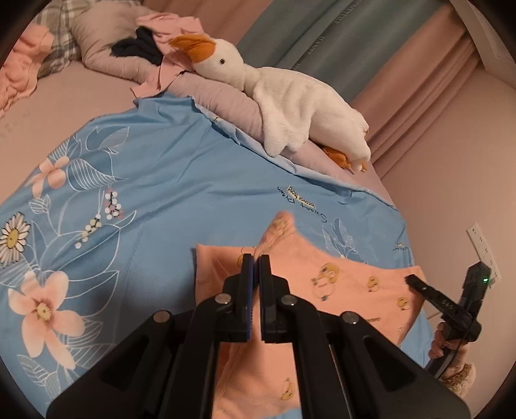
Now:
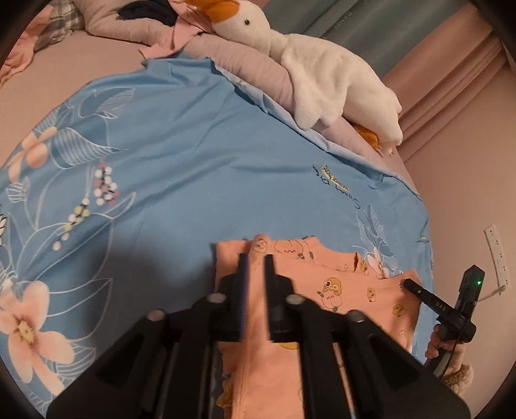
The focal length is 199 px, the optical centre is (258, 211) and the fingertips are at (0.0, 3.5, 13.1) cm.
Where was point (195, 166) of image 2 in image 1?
[179, 191]
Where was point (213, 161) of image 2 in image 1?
[193, 188]
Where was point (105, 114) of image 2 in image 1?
[109, 150]
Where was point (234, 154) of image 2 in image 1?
[209, 182]
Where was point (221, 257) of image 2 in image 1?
[200, 256]
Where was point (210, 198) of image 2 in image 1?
[191, 216]
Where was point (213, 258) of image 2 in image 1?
[193, 257]
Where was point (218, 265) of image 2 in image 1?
[196, 262]
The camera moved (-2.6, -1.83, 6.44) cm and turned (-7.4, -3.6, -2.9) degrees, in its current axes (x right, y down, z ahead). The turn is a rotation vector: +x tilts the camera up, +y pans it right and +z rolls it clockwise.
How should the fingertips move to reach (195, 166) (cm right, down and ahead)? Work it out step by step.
Match in image 1: (179, 191)
Lens distortion: small
With the camera's turn undone = (179, 191) rotated by (7.4, 3.6, 2.9) degrees = (193, 162)
Disparity in y = 162 - 166 = -4 px, too small to triangulate
Estimated depth ~ 20.2 cm
Right of the camera ~ -6.8 cm
Down from the camera ~ -4.9 cm
From the fingertips = (right, down, depth) - fingertips = (-6.8, -4.9, 20.2) - (0.0, 3.5, 13.1) = (-6.8, -8.4, 7.1) cm
Between the fingers? no
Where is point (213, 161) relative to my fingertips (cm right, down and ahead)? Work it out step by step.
Match in image 1: (193, 188)
Lens distortion: small
With the camera's turn undone = (193, 188) rotated by (7.4, 3.6, 2.9) degrees = (207, 159)
Disparity in x = 207 - 213 = -6 px, too small to triangulate
Estimated depth ~ 21.7 cm
Right of the camera ~ -5.2 cm
Down from the camera ~ -5.6 cm
From the fingertips = (right, down, depth) - fingertips = (-5.2, -5.6, 21.7) - (0.0, 3.5, 13.1) = (-5.2, -9.1, 8.6) cm
Between the fingers? no
